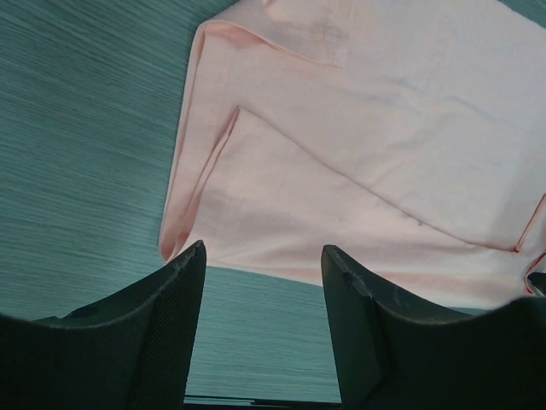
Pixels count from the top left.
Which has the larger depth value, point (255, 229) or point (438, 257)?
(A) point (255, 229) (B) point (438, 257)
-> (B)
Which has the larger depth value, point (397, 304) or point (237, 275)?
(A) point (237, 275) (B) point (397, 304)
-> (A)
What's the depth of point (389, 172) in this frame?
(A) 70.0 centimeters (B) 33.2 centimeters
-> (B)
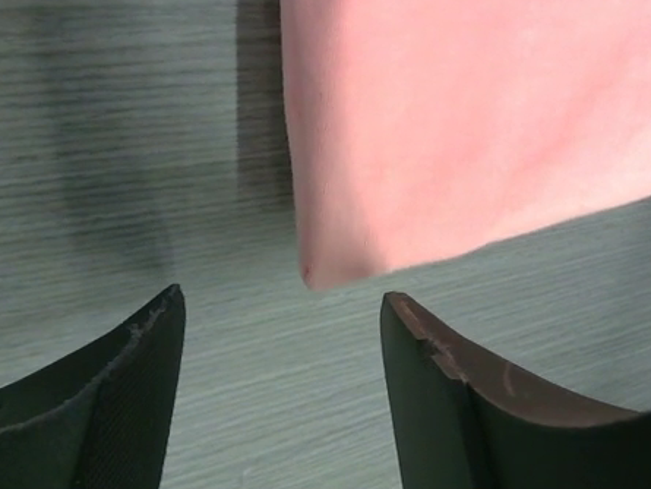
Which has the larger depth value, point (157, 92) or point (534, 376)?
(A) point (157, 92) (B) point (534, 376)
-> (A)
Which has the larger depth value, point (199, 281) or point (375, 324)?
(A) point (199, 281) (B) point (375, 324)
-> (B)
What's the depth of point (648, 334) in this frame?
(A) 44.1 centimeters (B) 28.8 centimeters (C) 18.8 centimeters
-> (B)
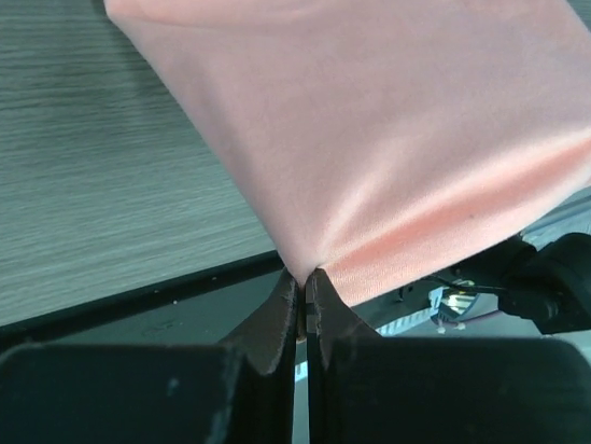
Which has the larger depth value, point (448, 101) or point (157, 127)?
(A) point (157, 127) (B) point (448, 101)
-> (A)
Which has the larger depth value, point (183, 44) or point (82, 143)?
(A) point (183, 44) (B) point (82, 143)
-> (B)
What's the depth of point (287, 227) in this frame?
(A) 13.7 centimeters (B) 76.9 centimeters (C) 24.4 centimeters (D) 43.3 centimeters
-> (A)
